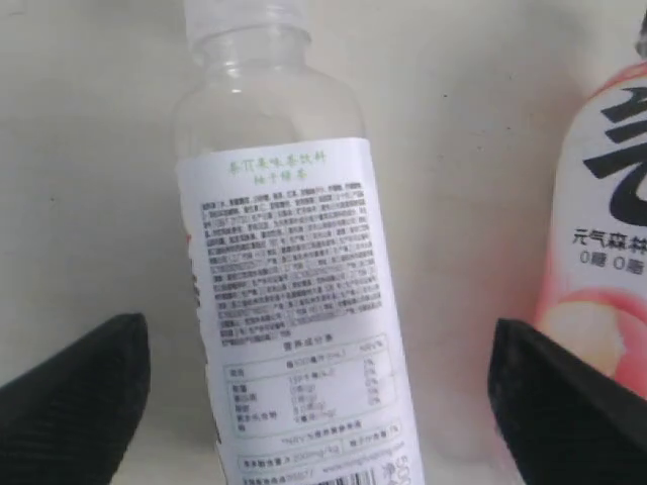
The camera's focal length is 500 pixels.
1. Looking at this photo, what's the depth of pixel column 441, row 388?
Around 212 mm
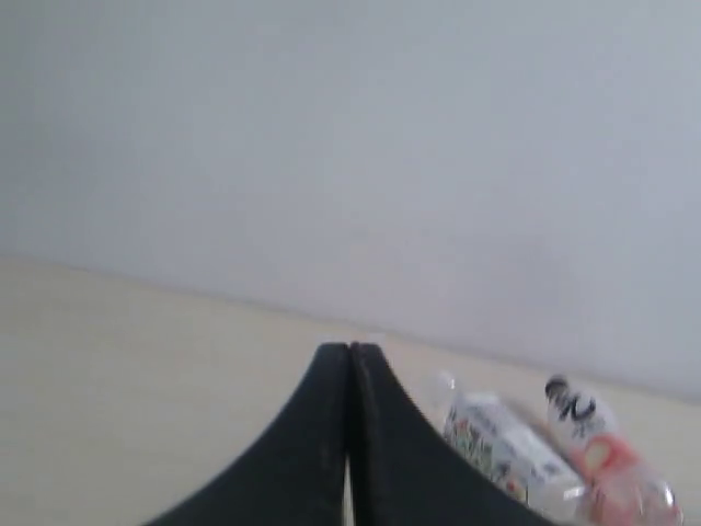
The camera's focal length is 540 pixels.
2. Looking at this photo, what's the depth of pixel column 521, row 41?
Around 616 mm
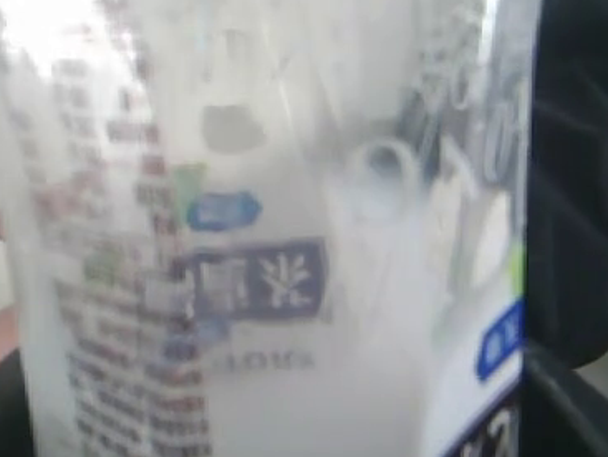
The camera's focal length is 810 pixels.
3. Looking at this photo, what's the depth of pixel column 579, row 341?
Around 325 mm
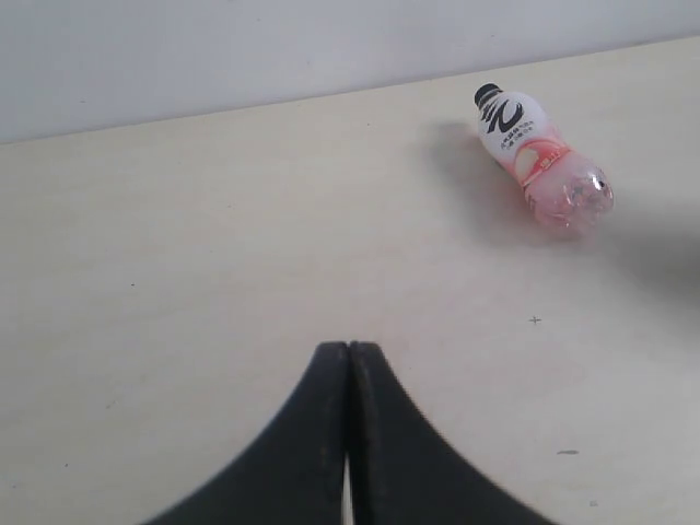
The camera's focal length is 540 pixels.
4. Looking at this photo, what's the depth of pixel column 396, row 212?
Around 520 mm
